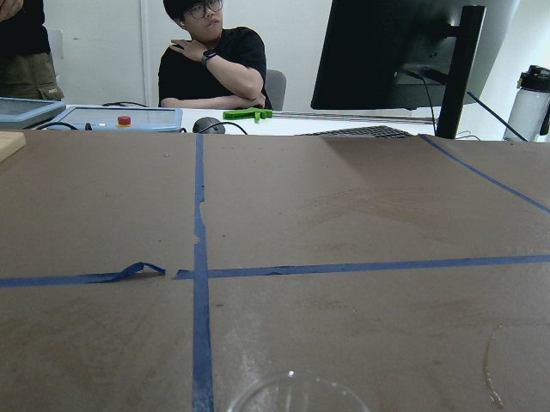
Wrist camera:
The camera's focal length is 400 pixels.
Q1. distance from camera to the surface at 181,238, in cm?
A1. Approximately 35 centimeters.

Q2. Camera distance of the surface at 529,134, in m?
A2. Around 0.87 meters.

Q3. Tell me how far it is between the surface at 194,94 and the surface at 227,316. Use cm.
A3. About 138 centimeters, straight-line.

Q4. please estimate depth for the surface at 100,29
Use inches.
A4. I'd say 87 inches.

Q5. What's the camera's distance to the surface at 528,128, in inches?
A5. Roughly 34 inches from the viewpoint.

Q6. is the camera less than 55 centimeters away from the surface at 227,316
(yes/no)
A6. yes

